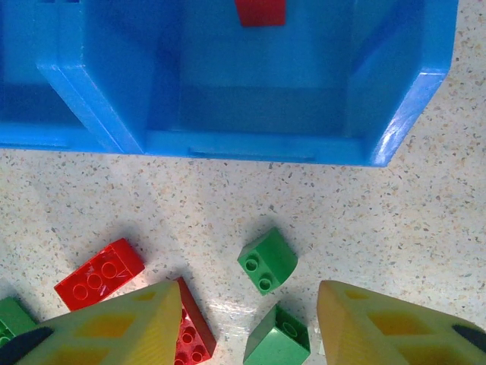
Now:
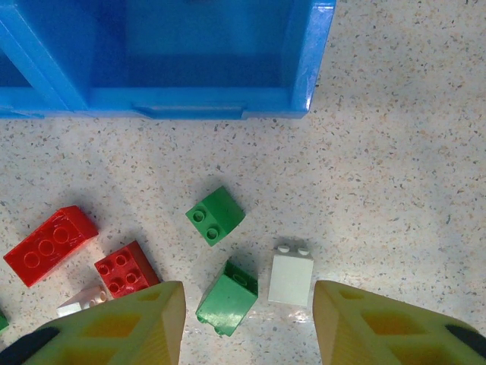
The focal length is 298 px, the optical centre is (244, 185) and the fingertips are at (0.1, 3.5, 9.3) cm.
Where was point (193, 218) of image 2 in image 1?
[245, 266]
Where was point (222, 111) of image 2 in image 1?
[284, 157]
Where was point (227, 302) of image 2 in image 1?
[277, 356]
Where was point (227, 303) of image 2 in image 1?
[277, 356]
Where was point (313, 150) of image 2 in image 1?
[376, 194]
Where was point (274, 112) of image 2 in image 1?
[346, 163]
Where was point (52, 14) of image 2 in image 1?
[115, 66]
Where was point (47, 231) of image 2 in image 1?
[96, 265]
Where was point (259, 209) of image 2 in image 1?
[313, 253]
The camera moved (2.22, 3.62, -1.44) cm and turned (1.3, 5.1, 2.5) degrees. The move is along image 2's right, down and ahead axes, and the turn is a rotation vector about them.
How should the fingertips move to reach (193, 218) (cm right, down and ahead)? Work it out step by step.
Match in image 1: (245, 266)
Lens distortion: small
Without the rotation = (245, 266) rotated by (-1.3, -5.1, -2.5) degrees = (222, 274)
Parallax in y = 274 - 218 = 56 px
Pixels from centre = 274 - 185 = 89 px
Depth = (focal length * move down - pixels from centre * move ahead) / parallax = (298 * 3.62 - 89 * (-1.44)) / 56 = (1078.76 - (-128.16)) / 56 = 1206.92 / 56 = 21.6 cm
Right of the camera = (x - centre x) * depth / focal length = (193 - 244) * 21.6 / 298 = -3.7 cm
Down from the camera = (y - centre y) * depth / focal length = (218 - 185) * 21.6 / 298 = 2.4 cm
Offset = (right, down, depth) - fingertips = (-3.7, 2.4, 21.6) - (0.1, 3.5, 9.3) = (-3.8, -1.1, 12.3) cm
If I closed now, would that point be between the fingertips? no
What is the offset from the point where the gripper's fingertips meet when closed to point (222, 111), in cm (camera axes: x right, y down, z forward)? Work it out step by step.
Match in image 1: (284, 157)
Lens distortion: small
Without the rotation = (284, 157) rotated by (-1.3, -5.1, -2.5) degrees = (256, 163)
Parallax in y = 163 - 111 = 52 px
Pixels from centre = 163 - 185 = -22 px
Depth = (focal length * move down - pixels from centre * move ahead) / parallax = (298 * 3.62 - (-22) * (-1.44)) / 52 = (1078.76 - 31.68) / 52 = 1047.08 / 52 = 20.1 cm
Right of the camera = (x - centre x) * depth / focal length = (222 - 244) * 20.1 / 298 = -1.5 cm
Down from the camera = (y - centre y) * depth / focal length = (111 - 185) * 20.1 / 298 = -5.0 cm
Offset = (right, down, depth) - fingertips = (-1.5, -5.0, 20.1) - (0.1, 3.5, 9.3) = (-1.6, -8.5, 10.8) cm
If I closed now, would that point be between the fingertips? no
